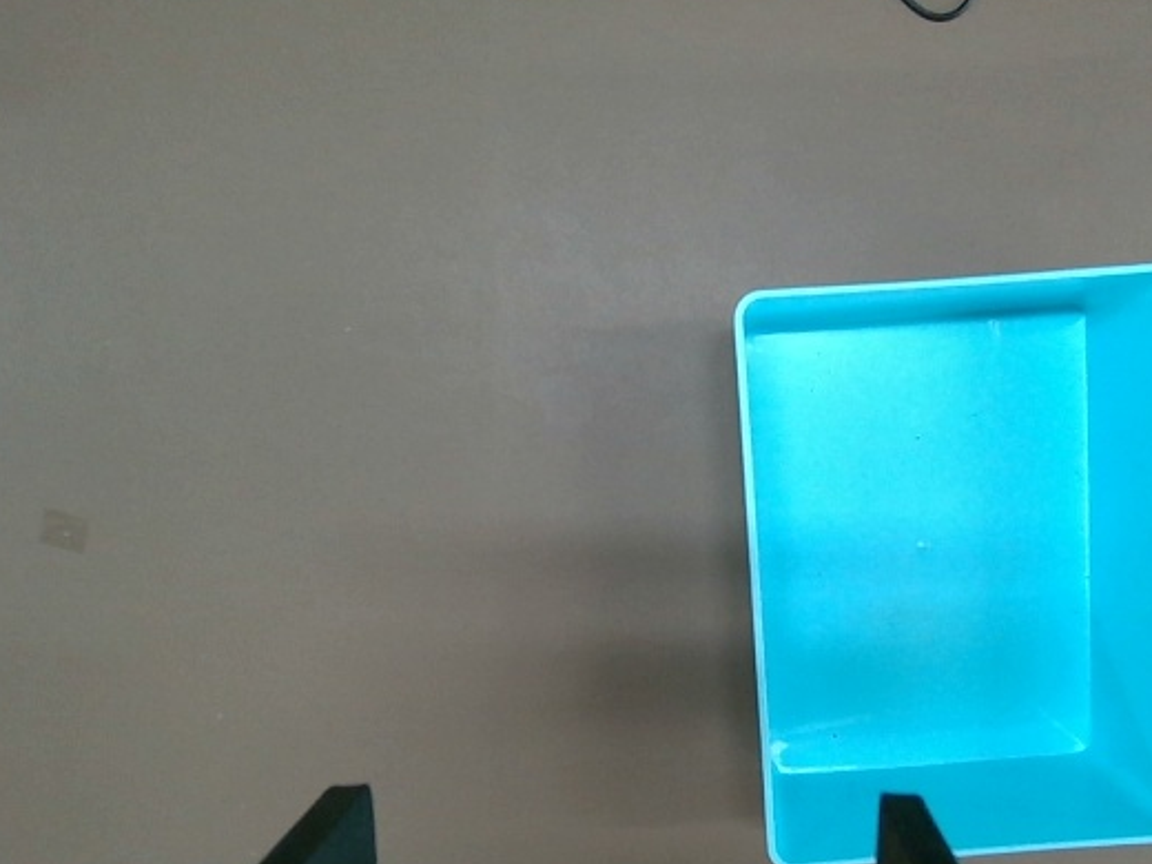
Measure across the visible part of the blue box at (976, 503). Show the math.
Actual size ≈ 32.1 cm
Endpoints: (963, 280), (998, 850)
Apparent size = √((998 − 963)² + (850 − 280)²) = 571 px
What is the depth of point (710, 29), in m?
0.52
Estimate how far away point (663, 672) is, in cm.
56.5
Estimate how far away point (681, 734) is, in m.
0.57
